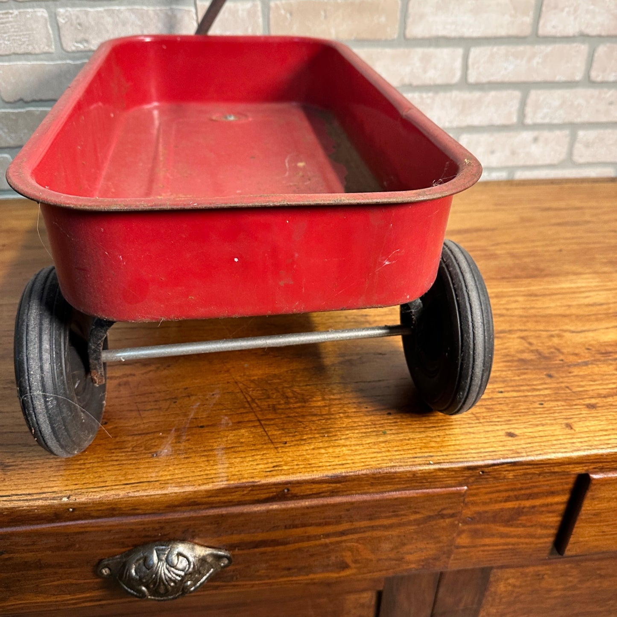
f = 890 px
the rolled metal rim of wagon seen at <184, 201> / the black rubber wheel seen at <55, 367> distance: 175 mm
depth to the rolled metal rim of wagon seen at <184, 201>: 570 mm
further back: the metal axle rod seen at <250, 343> or the spot at <388, 355>: the spot at <388, 355>
point-to-point distance the spot at <474, 292>–the metal axle rod seen at <250, 343>: 179 mm
distance camera to the spot at <474, 292>: 688 mm
the black rubber wheel seen at <55, 367> z distance from camera: 652 mm
